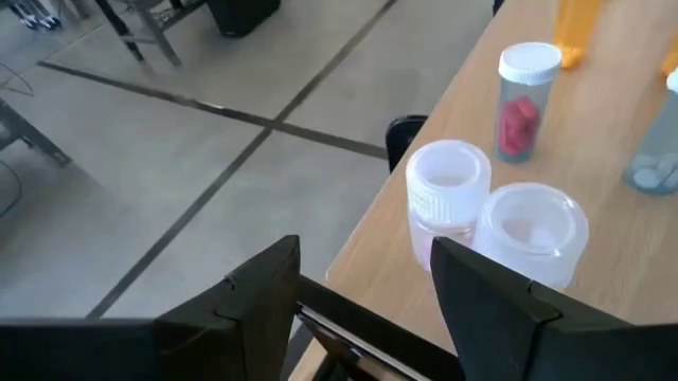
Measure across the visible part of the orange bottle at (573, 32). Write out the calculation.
Actual span: about 2.2 cm
Endpoints: (556, 29), (590, 35)
Span in pixels = sqrt((590 - 556)^2 + (35 - 29)^2) = 35 px
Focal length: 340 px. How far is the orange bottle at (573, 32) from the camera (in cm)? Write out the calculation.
Distance from the camera = focal length * actual span / span in pixels = 340 * 2.2 / 35 = 21.4 cm
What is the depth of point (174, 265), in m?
1.53
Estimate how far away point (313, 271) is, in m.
1.33
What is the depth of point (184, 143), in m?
2.12
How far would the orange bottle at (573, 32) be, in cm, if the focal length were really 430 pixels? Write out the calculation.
Distance from the camera = focal length * actual span / span in pixels = 430 * 2.2 / 35 = 27.0 cm
